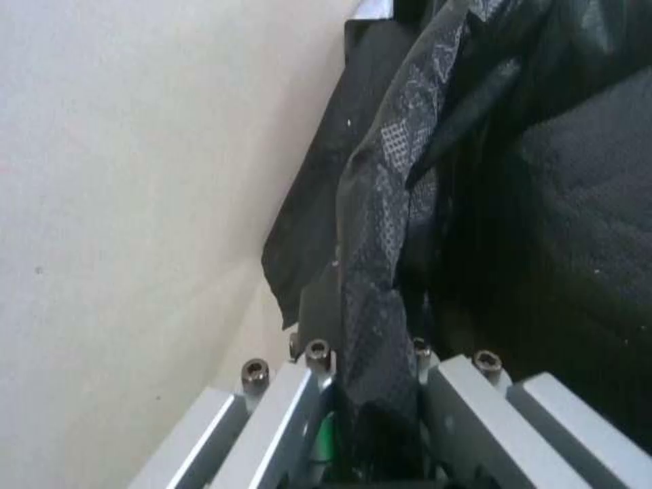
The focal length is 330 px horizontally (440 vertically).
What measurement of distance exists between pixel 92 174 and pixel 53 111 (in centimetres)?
4.7

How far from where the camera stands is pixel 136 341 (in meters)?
0.367

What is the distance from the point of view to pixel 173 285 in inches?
14.32

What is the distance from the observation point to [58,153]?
284mm

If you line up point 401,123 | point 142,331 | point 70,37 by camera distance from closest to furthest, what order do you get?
point 401,123 → point 70,37 → point 142,331

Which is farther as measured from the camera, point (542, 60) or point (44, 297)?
point (44, 297)

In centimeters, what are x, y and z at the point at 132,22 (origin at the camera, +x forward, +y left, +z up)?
(27.5, 16.2, 14.2)

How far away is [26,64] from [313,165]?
24.1cm

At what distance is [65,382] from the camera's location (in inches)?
13.80

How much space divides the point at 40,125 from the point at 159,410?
26.7cm

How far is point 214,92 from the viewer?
1.042ft

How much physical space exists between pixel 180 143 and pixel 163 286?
120 millimetres

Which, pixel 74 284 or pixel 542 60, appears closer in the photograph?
pixel 542 60

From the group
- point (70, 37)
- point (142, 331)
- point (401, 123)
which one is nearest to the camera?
point (401, 123)

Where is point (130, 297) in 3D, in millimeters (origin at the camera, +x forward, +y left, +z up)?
(349, 206, -39)

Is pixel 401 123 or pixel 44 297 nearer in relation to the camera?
pixel 401 123

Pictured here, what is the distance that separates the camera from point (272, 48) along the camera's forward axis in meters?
0.324

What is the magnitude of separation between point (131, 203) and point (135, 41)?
11.1 centimetres

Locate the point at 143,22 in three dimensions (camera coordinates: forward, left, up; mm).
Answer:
(278, 154, 144)

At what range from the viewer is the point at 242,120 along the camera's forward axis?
13.21 inches

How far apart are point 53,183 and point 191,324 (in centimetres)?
16.9

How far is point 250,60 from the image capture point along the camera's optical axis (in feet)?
1.050

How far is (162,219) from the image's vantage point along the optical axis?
33.6 cm
